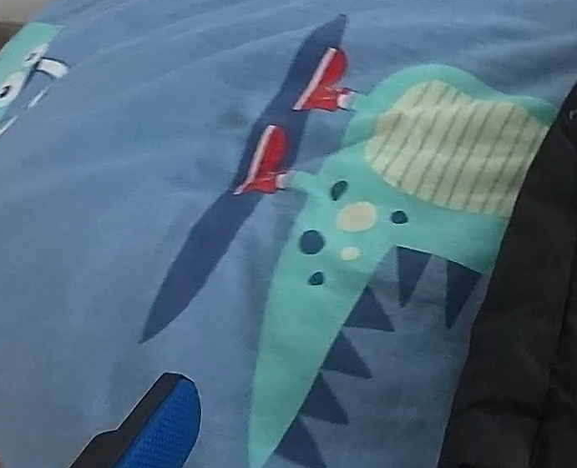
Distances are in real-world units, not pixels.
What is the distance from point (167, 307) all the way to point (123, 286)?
3.0 cm

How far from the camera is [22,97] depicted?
0.345 metres

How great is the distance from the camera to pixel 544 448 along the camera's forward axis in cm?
13.4

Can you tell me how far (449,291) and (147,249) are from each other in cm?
15.1

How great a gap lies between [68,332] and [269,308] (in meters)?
0.113

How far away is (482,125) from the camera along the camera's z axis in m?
0.256

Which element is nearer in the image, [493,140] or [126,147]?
[493,140]

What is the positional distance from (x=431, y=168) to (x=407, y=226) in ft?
0.118

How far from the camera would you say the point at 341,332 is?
0.219m

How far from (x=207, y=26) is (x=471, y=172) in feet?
0.686

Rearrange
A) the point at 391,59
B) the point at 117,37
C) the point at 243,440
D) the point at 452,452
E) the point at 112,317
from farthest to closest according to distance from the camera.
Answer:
the point at 117,37 > the point at 391,59 > the point at 112,317 > the point at 243,440 > the point at 452,452

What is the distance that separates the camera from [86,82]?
0.332 meters

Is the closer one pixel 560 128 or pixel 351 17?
pixel 560 128

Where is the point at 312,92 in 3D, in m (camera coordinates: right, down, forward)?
(0.012, -0.082, 0.289)

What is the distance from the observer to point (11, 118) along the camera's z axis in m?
0.336

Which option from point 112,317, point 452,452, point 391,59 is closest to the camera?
point 452,452

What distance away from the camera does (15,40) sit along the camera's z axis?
0.396 meters

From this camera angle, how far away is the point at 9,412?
254mm

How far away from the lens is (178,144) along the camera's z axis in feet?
0.948

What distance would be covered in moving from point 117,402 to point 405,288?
5.81 inches

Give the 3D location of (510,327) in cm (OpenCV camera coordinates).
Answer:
(7.9, 3.5, 17.1)

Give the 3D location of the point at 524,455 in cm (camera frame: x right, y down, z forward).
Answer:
(6.9, 7.0, 13.5)
